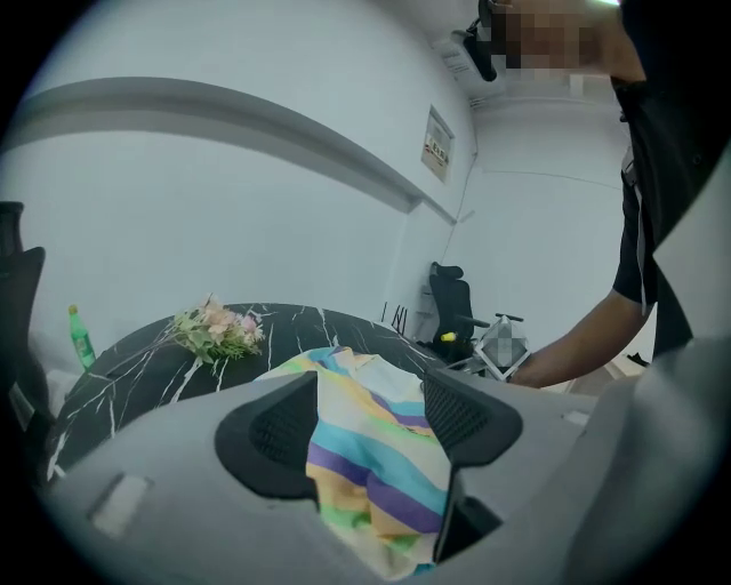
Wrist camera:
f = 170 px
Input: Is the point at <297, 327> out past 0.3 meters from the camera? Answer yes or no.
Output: yes
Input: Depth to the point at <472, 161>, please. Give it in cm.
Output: 152.7 centimeters
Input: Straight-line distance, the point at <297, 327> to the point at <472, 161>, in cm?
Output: 232.9 centimeters
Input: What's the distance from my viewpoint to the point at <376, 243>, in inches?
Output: 47.1 inches
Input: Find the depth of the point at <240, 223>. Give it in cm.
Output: 62.1 centimeters
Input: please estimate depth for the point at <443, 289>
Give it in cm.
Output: 144.7 centimeters
